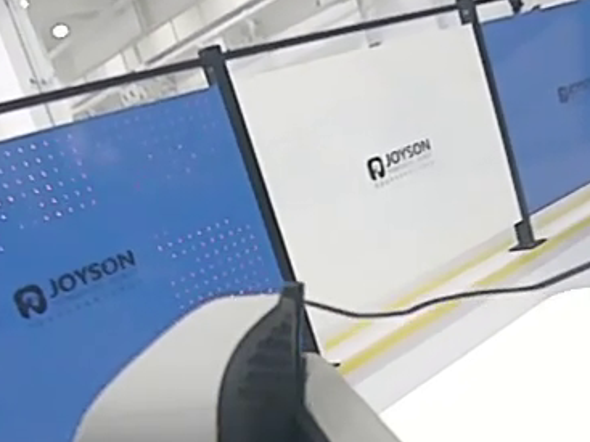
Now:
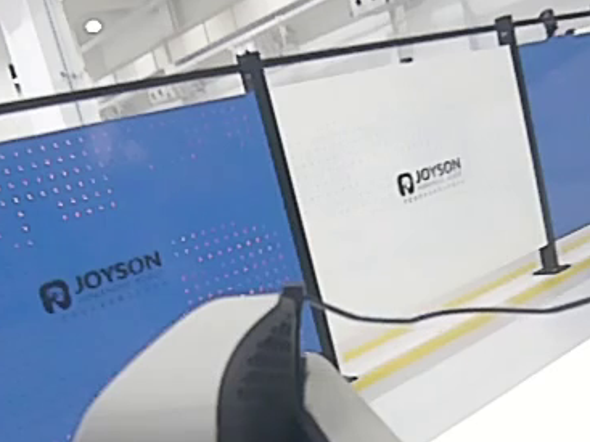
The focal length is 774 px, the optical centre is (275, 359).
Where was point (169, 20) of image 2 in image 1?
[136, 20]
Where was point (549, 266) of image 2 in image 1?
[524, 241]
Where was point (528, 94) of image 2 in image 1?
[493, 70]
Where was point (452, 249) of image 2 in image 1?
[427, 231]
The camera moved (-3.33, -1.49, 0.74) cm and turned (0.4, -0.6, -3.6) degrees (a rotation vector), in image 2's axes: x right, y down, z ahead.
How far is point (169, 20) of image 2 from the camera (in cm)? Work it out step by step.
In image 1: (136, 20)
Lens distortion: small
With the camera's turn undone = (136, 20) rotated by (-0.4, 0.6, 3.6) degrees = (166, 19)
Shift in x = 166 − 169 = -3 px, too small to triangulate
Estimated depth ≈ 594.5 cm
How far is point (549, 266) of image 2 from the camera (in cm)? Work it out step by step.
In image 1: (524, 241)
Lens distortion: small
With the camera's turn undone = (524, 241) rotated by (-0.4, 0.6, 3.6) degrees = (540, 262)
Shift in x = 540 − 549 = -9 px, too small to triangulate
Estimated depth ≈ 337.2 cm
